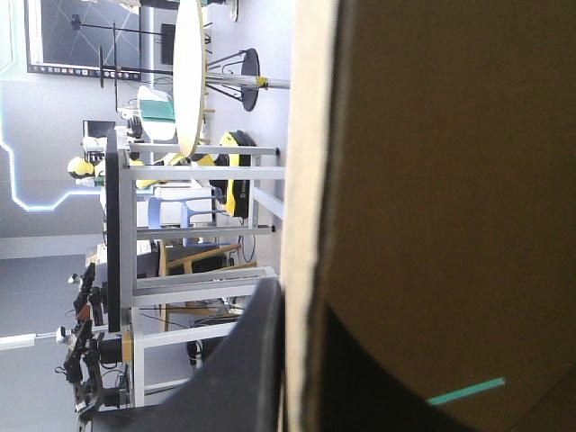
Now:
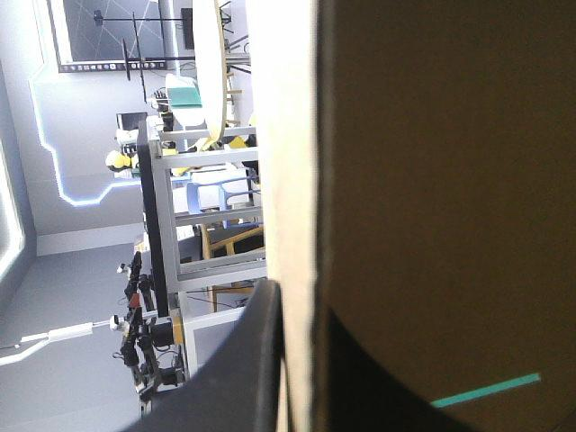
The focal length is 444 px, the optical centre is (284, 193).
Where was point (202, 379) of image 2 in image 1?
on the gripper
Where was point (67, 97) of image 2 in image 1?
[33, 98]
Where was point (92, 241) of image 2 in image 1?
[42, 249]
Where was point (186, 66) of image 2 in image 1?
[161, 80]
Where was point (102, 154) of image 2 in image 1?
[64, 159]
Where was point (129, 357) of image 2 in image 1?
[72, 373]
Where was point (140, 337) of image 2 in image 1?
[87, 351]
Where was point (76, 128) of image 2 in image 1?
[39, 130]
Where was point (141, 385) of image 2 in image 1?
[82, 404]
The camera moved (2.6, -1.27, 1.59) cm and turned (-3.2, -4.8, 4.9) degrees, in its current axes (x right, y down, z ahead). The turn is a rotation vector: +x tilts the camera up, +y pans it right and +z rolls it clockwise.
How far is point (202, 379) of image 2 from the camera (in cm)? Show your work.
Match in image 1: it moves with the camera, so can't triangulate
Depth by eye: about 7.2 cm
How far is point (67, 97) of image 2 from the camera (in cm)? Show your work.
Match in image 1: (33, 98)
Lens distortion: small
Without the rotation = (33, 98) rotated by (3.2, 4.8, -4.9) degrees = (69, 96)
Shift in x = 69 - 67 = 2 px, too small to triangulate
Depth by eye: about 578.8 cm
